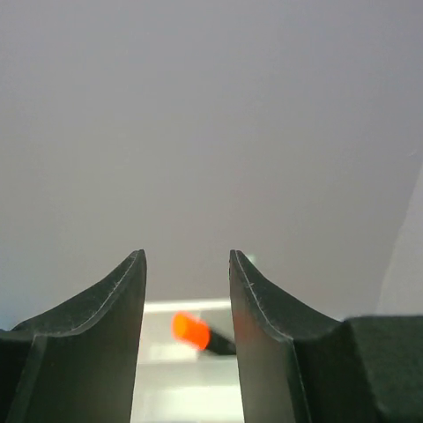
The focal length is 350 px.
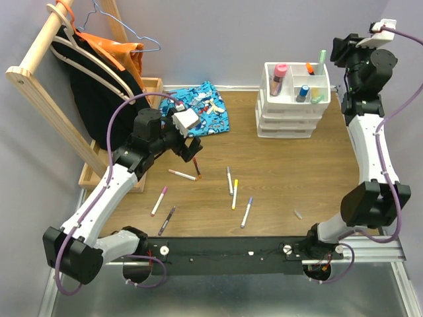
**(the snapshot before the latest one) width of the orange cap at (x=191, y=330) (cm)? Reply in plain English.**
The orange cap at (x=191, y=330) has a width of 2.0 centimeters.

